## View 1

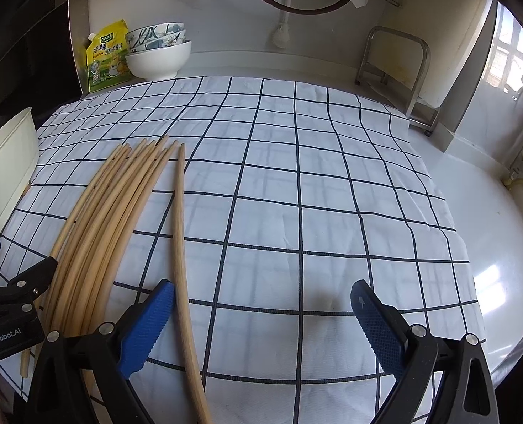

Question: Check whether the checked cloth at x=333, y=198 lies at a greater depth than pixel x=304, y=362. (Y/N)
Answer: Y.

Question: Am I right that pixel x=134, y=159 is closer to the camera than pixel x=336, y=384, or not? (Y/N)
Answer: N.

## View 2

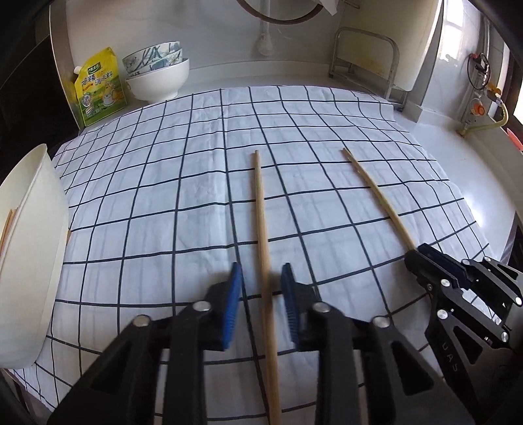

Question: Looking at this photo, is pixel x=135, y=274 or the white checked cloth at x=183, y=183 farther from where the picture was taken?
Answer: The white checked cloth at x=183, y=183.

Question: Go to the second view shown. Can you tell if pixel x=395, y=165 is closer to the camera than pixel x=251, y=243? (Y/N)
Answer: N.

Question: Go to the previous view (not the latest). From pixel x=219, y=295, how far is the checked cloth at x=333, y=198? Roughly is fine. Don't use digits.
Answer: Eleven centimetres.

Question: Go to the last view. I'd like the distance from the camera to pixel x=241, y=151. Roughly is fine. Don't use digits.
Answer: Twenty centimetres.

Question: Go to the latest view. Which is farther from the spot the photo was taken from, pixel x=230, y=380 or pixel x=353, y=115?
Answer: Pixel x=353, y=115.

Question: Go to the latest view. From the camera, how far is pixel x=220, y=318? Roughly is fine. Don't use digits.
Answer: Seven centimetres.

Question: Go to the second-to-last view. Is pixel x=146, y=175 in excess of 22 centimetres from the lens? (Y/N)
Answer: N.

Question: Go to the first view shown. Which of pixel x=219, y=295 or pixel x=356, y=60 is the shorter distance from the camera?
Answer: Pixel x=219, y=295.

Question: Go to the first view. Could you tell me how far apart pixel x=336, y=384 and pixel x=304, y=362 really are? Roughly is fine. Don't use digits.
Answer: Two centimetres.

